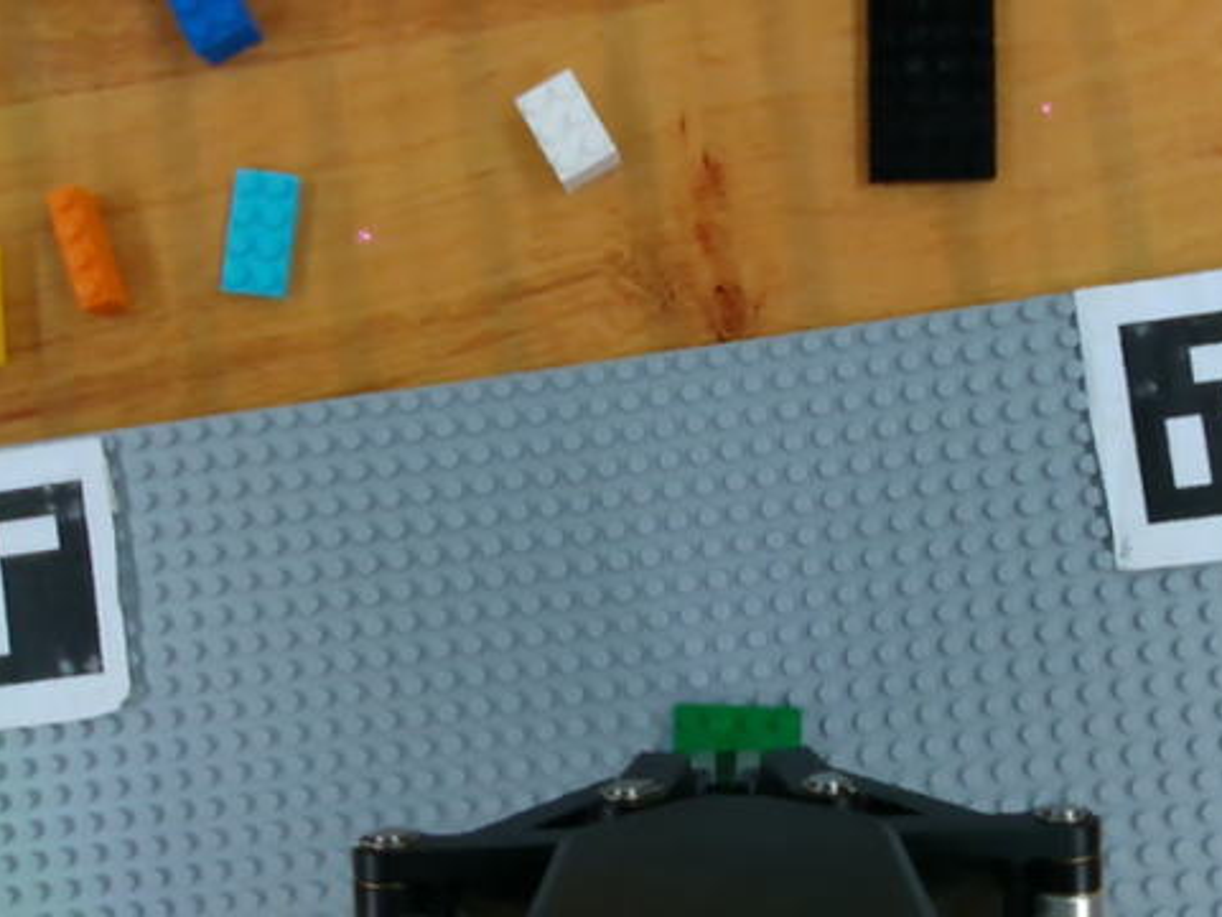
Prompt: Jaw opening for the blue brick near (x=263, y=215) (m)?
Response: About 0.016 meters, judging by the image.

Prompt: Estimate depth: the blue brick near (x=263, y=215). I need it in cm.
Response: 29.1 centimeters from the camera.

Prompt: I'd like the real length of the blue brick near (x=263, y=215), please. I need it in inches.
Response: Around 1.2 inches long.

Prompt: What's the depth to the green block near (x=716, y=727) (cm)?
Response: 27.8 centimeters from the camera.

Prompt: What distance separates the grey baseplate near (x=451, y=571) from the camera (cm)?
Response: The grey baseplate near (x=451, y=571) sits about 28.8 centimeters away.

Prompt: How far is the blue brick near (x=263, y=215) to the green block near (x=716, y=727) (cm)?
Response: They're about 17.1 centimeters apart.

